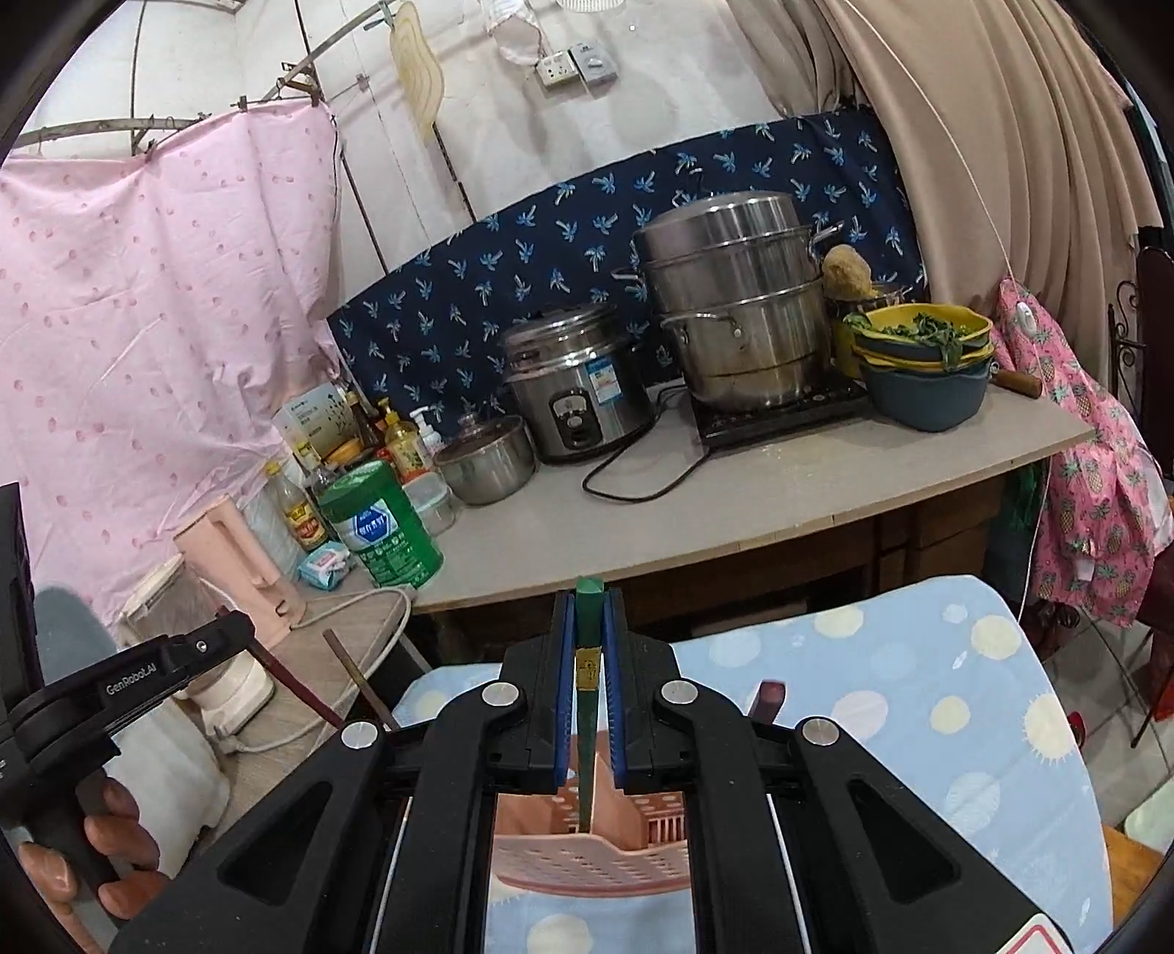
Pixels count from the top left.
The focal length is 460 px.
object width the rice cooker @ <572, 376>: 23.0 centimeters
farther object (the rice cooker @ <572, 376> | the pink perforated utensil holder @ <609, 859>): the rice cooker
